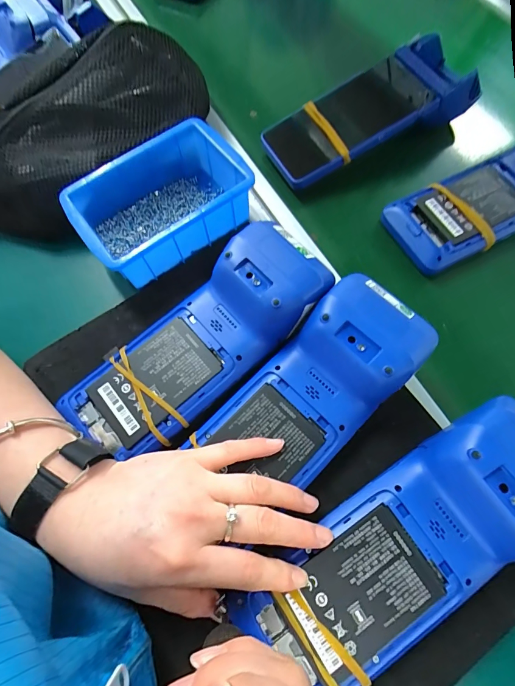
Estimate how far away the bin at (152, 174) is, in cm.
30.9
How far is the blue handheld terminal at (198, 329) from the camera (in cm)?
25.9
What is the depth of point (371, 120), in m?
0.339
